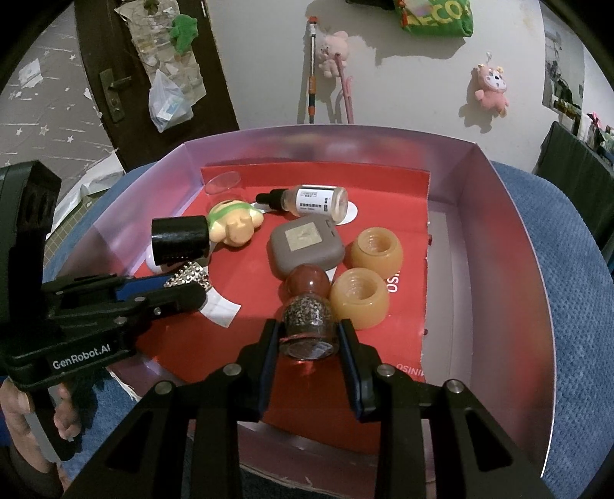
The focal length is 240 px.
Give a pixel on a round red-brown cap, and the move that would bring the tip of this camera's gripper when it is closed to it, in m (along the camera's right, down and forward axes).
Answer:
(307, 280), offset (-0.001, -0.029, 0.006)

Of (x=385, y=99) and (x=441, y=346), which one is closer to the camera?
(x=441, y=346)

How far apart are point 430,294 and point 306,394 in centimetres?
9.9

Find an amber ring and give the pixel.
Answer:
(358, 297)

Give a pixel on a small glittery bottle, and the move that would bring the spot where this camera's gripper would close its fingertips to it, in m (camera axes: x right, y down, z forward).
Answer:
[307,322], offset (-0.001, -0.010, -0.022)

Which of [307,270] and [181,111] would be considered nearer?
[307,270]

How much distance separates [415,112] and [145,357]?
129.4 centimetres

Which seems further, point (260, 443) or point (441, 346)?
point (441, 346)

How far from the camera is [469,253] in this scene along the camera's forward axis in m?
0.147

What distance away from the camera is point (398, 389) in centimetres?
6.6

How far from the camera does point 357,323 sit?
0.414 ft

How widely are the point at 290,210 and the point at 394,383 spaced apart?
16.1cm

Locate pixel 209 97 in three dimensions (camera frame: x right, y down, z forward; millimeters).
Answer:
(-550, -950, 985)

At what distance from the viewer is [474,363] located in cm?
10.2

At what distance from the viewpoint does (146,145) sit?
74.0cm

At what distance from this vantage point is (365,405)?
6.5 cm

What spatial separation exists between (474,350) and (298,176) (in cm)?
20.9

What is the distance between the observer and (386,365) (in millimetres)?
79

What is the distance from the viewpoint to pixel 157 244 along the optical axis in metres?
0.144

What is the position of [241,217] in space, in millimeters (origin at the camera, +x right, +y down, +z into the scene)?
(-51, -38, 176)
